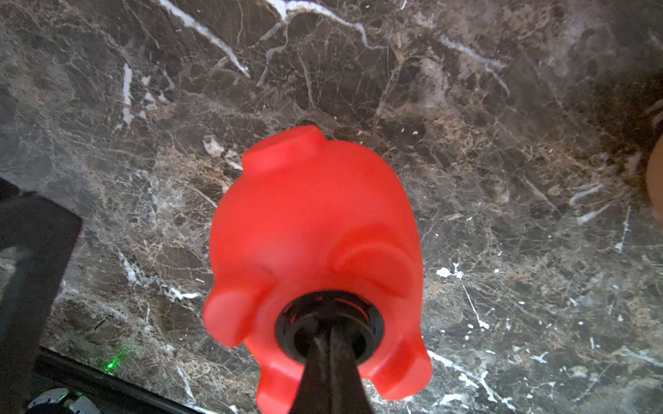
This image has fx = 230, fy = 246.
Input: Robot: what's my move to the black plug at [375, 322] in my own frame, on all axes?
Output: The black plug at [375, 322] is 17 millimeters to the right, 10 millimeters up and 1 millimeter back.
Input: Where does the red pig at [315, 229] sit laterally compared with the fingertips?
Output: Maybe 6 millimeters to the left.
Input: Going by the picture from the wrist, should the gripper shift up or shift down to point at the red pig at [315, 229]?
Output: Direction: up.
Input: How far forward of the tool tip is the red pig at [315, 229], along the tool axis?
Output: Around 7 millimeters forward.
